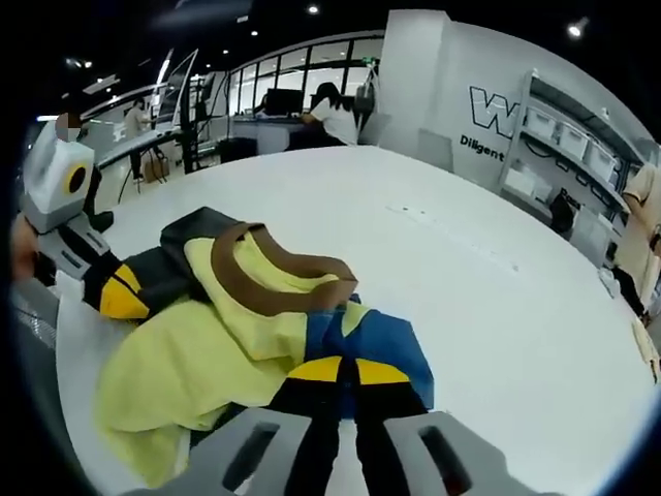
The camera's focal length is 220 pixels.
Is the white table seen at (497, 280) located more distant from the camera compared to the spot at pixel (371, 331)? yes
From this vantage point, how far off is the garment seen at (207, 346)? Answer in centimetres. The garment seen at (207, 346) sits about 10.9 centimetres away.
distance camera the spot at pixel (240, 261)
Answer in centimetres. Estimated at 15.1 centimetres.
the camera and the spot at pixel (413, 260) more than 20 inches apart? no
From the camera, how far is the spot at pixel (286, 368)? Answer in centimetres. Somewhere near 11.5 centimetres.
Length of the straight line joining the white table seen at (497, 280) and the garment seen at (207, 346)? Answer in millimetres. 336 millimetres or so.
